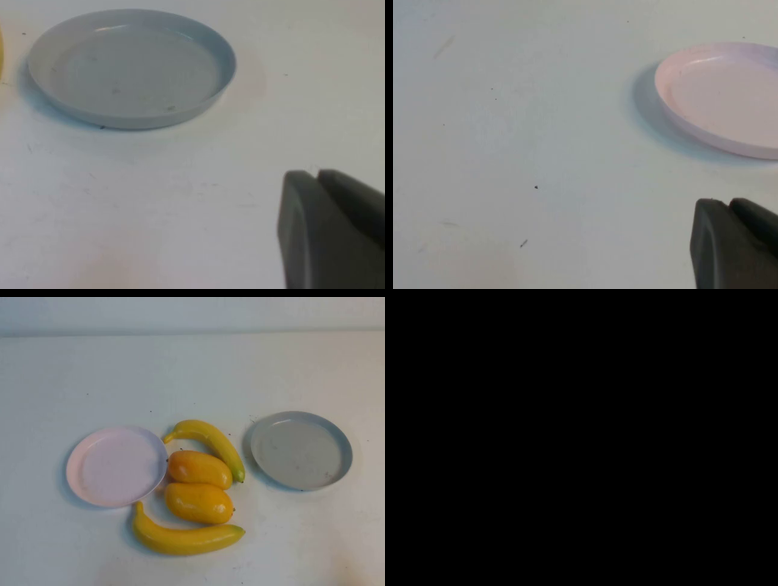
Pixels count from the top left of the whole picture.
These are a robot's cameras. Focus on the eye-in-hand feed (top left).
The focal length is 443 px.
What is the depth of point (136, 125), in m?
0.356
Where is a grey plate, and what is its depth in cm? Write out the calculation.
Location: (131, 66)
Edge pixels: (27, 69), (235, 69)
Size in pixels = 235 - 27 = 208 px
Actual size: about 18.8 cm
Depth = focal length * actual size / size in pixels = 443 * 18.8 / 208 = 40.0 cm
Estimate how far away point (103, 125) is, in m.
0.359
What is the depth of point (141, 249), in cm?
27.5
